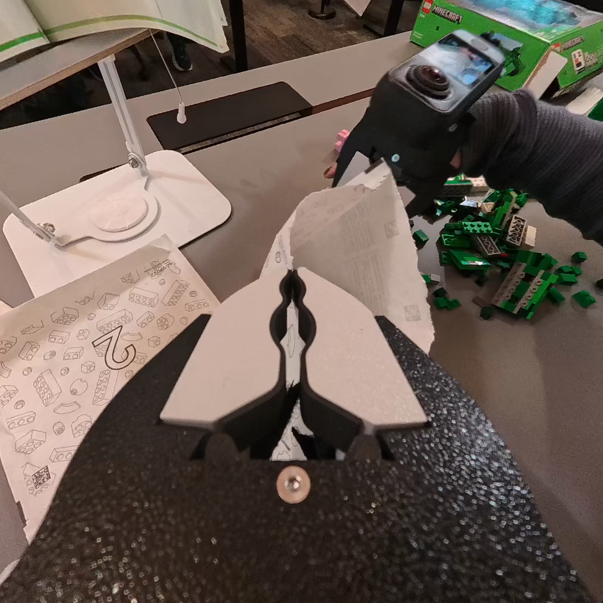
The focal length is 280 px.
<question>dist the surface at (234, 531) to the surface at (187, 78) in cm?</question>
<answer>240.8 centimeters.</answer>
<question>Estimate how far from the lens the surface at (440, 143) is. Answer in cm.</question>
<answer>21.2 centimeters.</answer>
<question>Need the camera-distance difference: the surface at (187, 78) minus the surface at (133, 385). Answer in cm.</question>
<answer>169.3 centimeters.</answer>
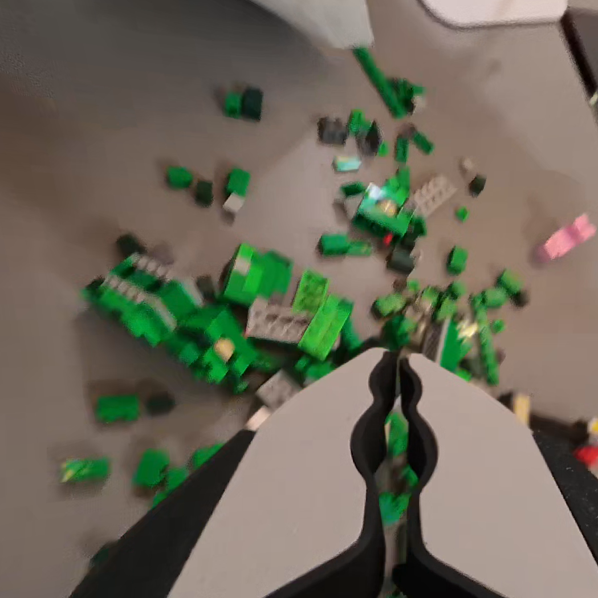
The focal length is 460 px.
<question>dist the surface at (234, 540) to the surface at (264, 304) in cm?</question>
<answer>19.0 centimeters.</answer>
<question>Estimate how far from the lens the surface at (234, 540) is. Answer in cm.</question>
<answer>7.0 centimeters.</answer>
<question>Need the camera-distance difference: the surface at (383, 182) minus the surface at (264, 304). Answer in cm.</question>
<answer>7.0 centimeters.</answer>
